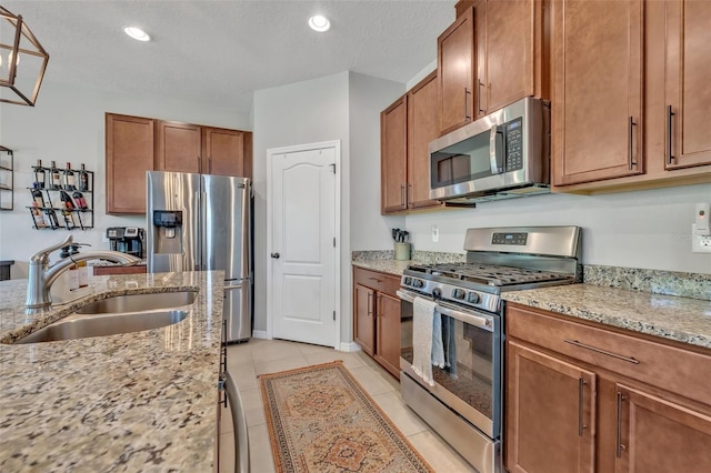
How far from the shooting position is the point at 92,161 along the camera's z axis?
3.68m

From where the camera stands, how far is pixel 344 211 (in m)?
3.20

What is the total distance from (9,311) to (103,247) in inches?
121

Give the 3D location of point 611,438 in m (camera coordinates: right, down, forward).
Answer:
(0.86, 0.68, 1.08)

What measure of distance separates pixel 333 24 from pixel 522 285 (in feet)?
7.66

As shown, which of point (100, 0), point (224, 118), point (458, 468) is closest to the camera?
point (458, 468)

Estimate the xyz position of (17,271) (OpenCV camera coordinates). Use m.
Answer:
(-3.53, 0.37, 3.36)

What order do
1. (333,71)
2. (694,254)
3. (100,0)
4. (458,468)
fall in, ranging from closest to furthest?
1. (694,254)
2. (458,468)
3. (100,0)
4. (333,71)

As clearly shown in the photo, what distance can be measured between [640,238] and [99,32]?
3979mm

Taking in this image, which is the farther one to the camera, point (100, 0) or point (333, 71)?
point (333, 71)

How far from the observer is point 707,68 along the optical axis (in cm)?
108

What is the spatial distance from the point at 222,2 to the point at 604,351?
116 inches

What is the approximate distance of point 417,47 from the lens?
2799mm

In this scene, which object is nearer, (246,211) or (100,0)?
(100,0)

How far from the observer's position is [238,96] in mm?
3830

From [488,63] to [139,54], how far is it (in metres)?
3.04

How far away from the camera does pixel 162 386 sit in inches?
22.8

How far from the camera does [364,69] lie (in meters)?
3.17

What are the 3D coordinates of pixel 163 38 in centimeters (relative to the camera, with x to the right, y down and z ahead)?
(-160, -166, 270)

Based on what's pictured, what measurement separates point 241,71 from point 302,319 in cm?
259

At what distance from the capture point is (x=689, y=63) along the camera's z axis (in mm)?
1121

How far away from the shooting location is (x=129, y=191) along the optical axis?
3.56 metres

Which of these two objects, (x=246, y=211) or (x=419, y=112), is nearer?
(x=419, y=112)
